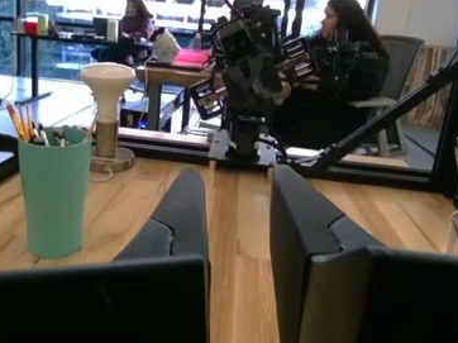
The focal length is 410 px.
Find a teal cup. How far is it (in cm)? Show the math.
Location: (53, 166)
Endpoints: (23, 193), (85, 193)
Apparent size = 85 - 23 = 62 px
Physical size ≈ 6.4 cm
Distance from the camera = focal length × physical size / apparent size = 410 × 6.4 / 62 = 42.3 cm
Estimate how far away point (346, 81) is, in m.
2.019
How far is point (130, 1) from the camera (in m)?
4.185
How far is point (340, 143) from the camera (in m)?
0.750
